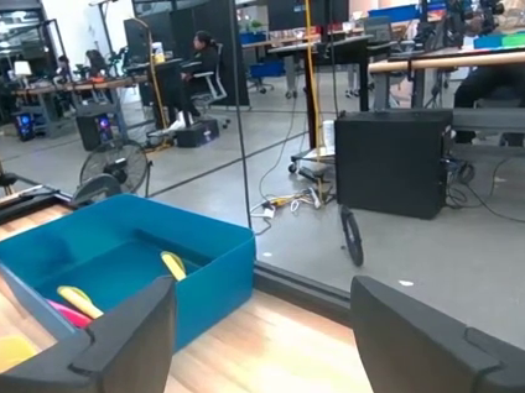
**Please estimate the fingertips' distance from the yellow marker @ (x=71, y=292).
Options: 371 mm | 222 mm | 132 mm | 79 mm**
371 mm

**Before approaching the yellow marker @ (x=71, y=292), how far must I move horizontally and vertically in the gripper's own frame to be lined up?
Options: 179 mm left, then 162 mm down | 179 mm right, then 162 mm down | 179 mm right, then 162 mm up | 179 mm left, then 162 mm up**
179 mm left, then 162 mm down

